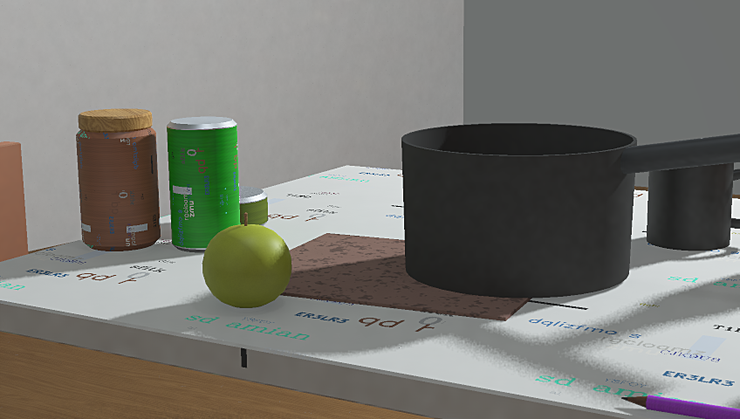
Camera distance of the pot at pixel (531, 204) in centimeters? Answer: about 93.4 cm
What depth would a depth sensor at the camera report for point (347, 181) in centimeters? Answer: about 149.8 cm
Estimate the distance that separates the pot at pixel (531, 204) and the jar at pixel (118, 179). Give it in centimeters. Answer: about 40.7 cm
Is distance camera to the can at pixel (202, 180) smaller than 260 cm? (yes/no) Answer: yes
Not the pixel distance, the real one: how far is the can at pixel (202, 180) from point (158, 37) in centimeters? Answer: about 373.4 cm
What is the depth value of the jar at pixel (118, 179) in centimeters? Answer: about 111.8 cm
